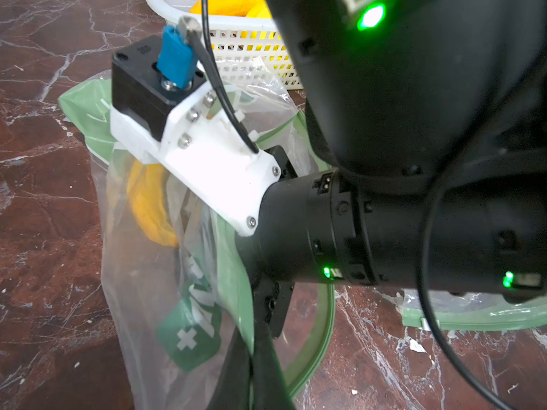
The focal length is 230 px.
Where along the depth axis is the spot at (27, 307), counting from the camera? Roughly is fine.
That's 0.15m.

So how far away from us is the basket at pixel (245, 46) in this picture? Roughly is fine.
It's 0.24m away.

So how far away from us is the spot at (308, 238) in this picture? Roughly is fine.
Close to 0.11m.

